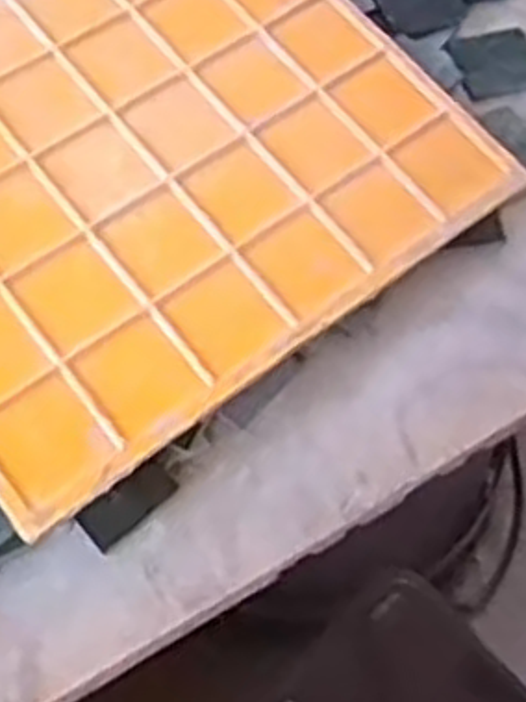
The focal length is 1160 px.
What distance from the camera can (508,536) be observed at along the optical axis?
1017 millimetres

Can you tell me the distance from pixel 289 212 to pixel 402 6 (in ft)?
0.63

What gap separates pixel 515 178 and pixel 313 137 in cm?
10.9

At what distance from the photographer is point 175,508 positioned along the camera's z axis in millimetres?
562

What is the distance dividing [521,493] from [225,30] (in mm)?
547

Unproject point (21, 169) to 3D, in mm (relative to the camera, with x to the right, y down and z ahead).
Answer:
(-123, -92, 579)

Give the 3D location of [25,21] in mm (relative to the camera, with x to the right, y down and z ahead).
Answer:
(-130, -179, 615)

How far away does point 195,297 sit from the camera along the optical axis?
1.838ft

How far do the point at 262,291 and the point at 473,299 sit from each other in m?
0.12

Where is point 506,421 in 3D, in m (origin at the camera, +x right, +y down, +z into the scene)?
(0.119, 0.034, 0.584)

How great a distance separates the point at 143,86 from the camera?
0.61m

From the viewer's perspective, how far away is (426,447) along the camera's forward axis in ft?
1.90

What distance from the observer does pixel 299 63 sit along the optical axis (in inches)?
24.69

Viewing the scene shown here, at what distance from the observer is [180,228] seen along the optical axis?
1.880ft

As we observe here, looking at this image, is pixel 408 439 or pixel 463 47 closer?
pixel 408 439

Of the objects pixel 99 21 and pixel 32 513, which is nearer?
pixel 32 513

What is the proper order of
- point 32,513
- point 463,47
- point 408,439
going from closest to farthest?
point 32,513
point 408,439
point 463,47

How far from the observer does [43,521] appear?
0.51 m

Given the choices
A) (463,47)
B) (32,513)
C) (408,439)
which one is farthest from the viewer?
(463,47)

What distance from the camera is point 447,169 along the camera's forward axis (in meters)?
0.61

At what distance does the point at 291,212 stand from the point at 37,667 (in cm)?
24.5
